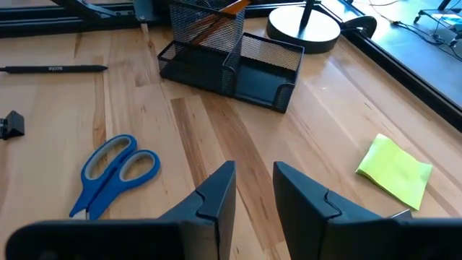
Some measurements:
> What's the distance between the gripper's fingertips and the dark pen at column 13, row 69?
427mm
